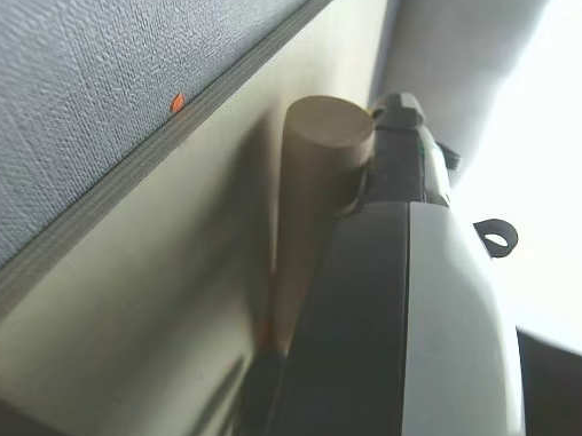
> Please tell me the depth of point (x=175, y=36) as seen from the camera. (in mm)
76mm.
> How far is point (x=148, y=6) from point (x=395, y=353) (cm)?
7.0cm.
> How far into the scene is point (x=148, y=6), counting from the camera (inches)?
2.7in.
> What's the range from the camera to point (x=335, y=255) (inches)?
2.7in.
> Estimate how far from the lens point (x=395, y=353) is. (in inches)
2.1in.
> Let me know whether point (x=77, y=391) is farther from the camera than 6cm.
Yes.
